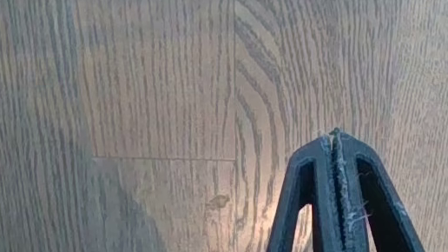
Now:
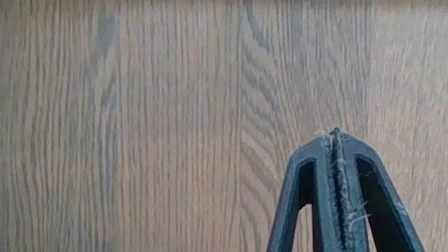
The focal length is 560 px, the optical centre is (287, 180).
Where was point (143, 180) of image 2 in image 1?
[111, 66]
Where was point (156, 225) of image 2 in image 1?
[133, 121]
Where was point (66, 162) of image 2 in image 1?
[10, 43]
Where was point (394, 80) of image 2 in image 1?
out of view
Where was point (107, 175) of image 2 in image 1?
[64, 59]
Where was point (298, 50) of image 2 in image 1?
out of view
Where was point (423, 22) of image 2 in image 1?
out of view
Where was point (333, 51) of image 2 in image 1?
out of view
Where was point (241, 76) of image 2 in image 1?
out of view
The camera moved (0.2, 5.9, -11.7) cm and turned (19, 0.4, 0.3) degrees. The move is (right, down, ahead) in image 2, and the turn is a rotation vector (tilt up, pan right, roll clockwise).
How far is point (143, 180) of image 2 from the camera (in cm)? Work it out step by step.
Match in image 1: (111, 66)
Lens distortion: small
Without the rotation = (111, 66) rotated by (-19, -0.4, -0.3) degrees = (109, 255)
Parallax in y = 255 − 180 = 75 px
Pixels from centre = 255 − 180 = 75 px
Depth = (focal length × move down − pixels from centre × move ahead) ÷ parallax = (560 × 5.9 − 75 × (-11.7)) ÷ 75 = (3304 − (-877.5)) ÷ 75 = 4181.5 ÷ 75 = 55.8 cm
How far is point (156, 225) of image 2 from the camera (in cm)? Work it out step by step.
Match in image 1: (133, 121)
Lens distortion: small
Without the rotation = (133, 121) rotated by (-19, -0.4, -0.3) degrees = (126, 310)
Parallax in y = 310 − 225 = 85 px
Pixels from centre = 310 − 180 = 130 px
Depth = (focal length × move down − pixels from centre × move ahead) ÷ parallax = (560 × 5.9 − 130 × (-11.7)) ÷ 85 = (3304 − (-1521)) ÷ 85 = 4825 ÷ 85 = 56.8 cm
